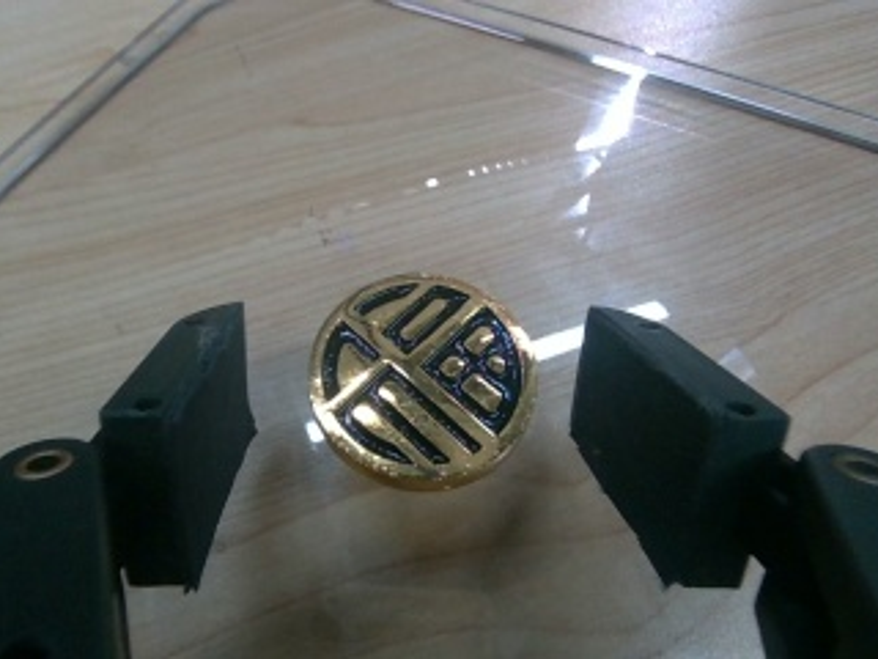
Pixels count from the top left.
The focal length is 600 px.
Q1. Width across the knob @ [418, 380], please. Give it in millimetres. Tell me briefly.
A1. It measures about 32 mm.

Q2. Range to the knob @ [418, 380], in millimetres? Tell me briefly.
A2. The knob @ [418, 380] sits about 86 mm away.

